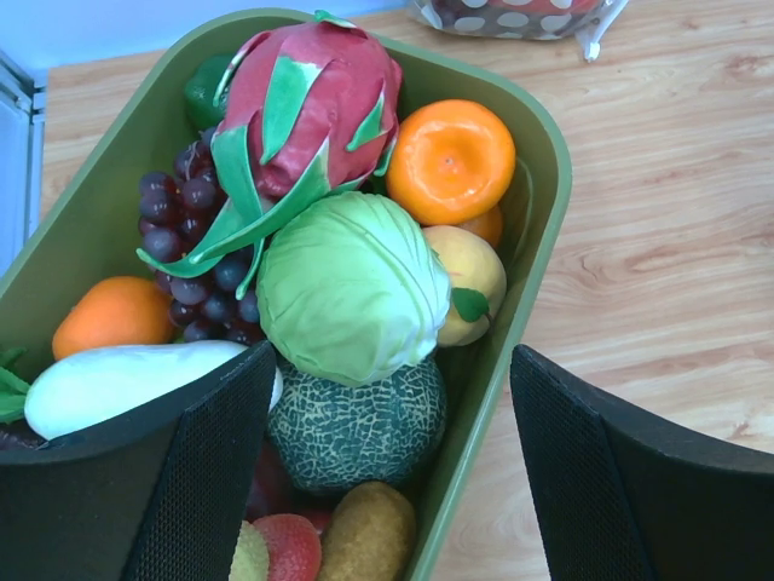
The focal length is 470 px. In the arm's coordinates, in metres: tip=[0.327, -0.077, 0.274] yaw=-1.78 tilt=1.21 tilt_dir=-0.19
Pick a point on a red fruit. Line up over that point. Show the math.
Red fruit: pixel (292, 538)
Where the gripper would land: (404, 405)
Error right in the image ≈ -0.048 m
Error up in the image ≈ -0.062 m
Image right, in the arm's axes = (cos(yaw), sin(yaw)) = (cos(-1.78), sin(-1.78)) = (-0.208, -0.978)
Image up, in the arm's axes = (-sin(yaw), cos(yaw)) = (0.978, -0.208)
Move = error right × image right + error up × image up = -0.048 × (-0.208, -0.978) + (-0.062) × (0.978, -0.208) = (-0.051, 0.060) m
New position = tip + move = (0.327, -0.077) + (-0.051, 0.060) = (0.276, -0.017) m
Distance to move = √((-0.051)² + 0.060²) = 0.079 m
Lined up before moving (within 0.02 m)? 0.079 ≥ 0.02, so no
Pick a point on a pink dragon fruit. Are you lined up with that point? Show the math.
Pink dragon fruit: pixel (307, 127)
Where the gripper would land: (404, 405)
Error right in the image ≈ -0.047 m
Error up in the image ≈ 0.129 m
Image right, in the arm's axes = (cos(yaw), sin(yaw)) = (cos(-1.78), sin(-1.78)) = (-0.208, -0.978)
Image up, in the arm's axes = (-sin(yaw), cos(yaw)) = (0.978, -0.208)
Move = error right × image right + error up × image up = -0.047 × (-0.208, -0.978) + 0.129 × (0.978, -0.208) = (0.136, 0.019) m
New position = tip + move = (0.327, -0.077) + (0.136, 0.019) = (0.463, -0.058) m
Distance to move = √(0.136² + 0.019²) = 0.137 m
Lined up (within 0.02 m)? 0.137 ≥ 0.02, so no
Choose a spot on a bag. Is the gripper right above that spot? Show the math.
Bag: pixel (503, 18)
Where the gripper would land: (404, 405)
Error right in the image ≈ 0.093 m
Error up in the image ≈ 0.377 m
Image right, in the arm's axes = (cos(yaw), sin(yaw)) = (cos(-1.78), sin(-1.78)) = (-0.208, -0.978)
Image up, in the arm's axes = (-sin(yaw), cos(yaw)) = (0.978, -0.208)
Move = error right × image right + error up × image up = 0.093 × (-0.208, -0.978) + 0.377 × (0.978, -0.208) = (0.349, -0.169) m
New position = tip + move = (0.327, -0.077) + (0.349, -0.169) = (0.676, -0.246) m
Distance to move = √(0.349² + (-0.169)²) = 0.388 m
Lined up (within 0.02 m)? 0.388 ≥ 0.02, so no
